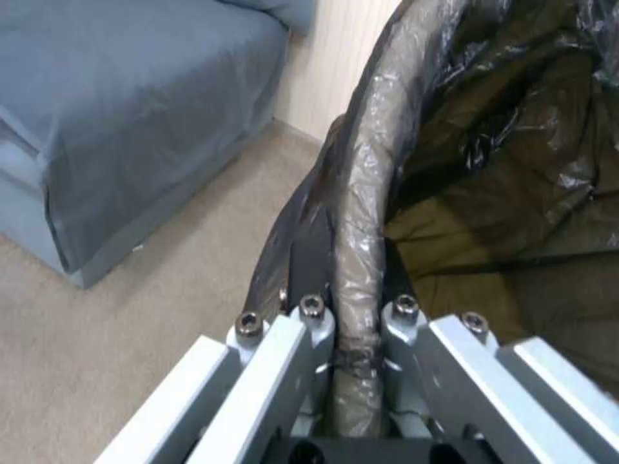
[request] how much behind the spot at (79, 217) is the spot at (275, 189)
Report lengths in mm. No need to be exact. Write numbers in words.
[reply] Four hundred fifty-one millimetres
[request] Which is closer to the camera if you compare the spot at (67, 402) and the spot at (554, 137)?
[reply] The spot at (554, 137)
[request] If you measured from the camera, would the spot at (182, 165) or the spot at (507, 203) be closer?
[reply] The spot at (507, 203)
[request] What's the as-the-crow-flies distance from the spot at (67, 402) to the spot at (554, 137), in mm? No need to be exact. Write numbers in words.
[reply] Six hundred forty-three millimetres
